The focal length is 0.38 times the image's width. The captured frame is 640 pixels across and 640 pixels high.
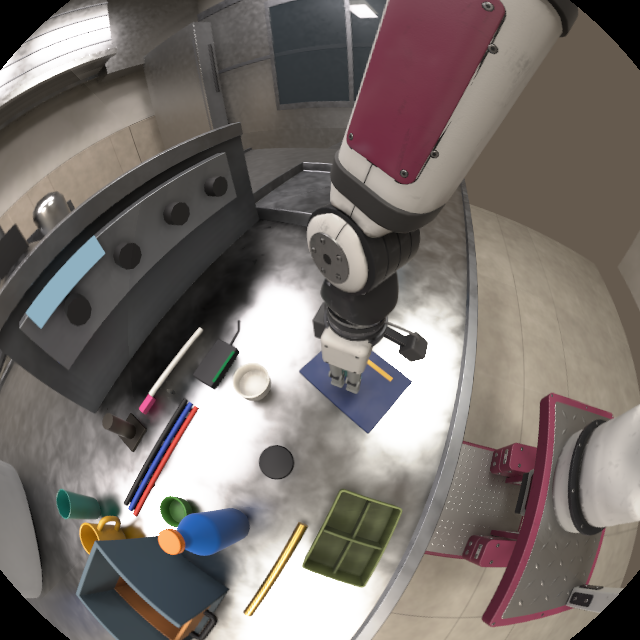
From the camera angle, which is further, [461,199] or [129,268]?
[461,199]

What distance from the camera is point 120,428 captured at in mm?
305

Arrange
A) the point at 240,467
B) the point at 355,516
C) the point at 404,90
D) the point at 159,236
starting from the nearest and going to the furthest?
the point at 404,90, the point at 355,516, the point at 240,467, the point at 159,236

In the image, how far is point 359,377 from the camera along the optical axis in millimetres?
308

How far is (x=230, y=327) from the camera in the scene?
49.2 centimetres

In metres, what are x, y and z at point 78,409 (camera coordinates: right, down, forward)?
(-0.603, 0.223, 0.366)

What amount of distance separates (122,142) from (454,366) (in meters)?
3.751

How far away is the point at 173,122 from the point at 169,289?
9.361 ft

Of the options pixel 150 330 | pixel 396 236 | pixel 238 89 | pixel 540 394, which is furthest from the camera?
pixel 238 89

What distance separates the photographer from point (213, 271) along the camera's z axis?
2.004ft

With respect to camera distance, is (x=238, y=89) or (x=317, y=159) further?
(x=238, y=89)

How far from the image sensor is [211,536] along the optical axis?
6.73 inches

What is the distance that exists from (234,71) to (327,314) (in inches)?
109.93

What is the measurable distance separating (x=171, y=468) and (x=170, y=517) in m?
0.091

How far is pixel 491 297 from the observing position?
1.656m

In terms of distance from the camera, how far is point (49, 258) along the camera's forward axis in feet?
0.705

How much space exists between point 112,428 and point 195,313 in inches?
12.59

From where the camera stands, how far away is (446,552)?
0.570m

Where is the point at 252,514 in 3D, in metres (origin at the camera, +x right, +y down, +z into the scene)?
(-0.102, 0.293, 0.277)

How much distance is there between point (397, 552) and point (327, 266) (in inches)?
15.53

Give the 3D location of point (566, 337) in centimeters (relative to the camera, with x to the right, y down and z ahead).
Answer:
(214.1, 15.2, 134.7)

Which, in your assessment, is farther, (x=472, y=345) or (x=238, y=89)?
(x=238, y=89)

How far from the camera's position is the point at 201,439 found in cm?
35.1
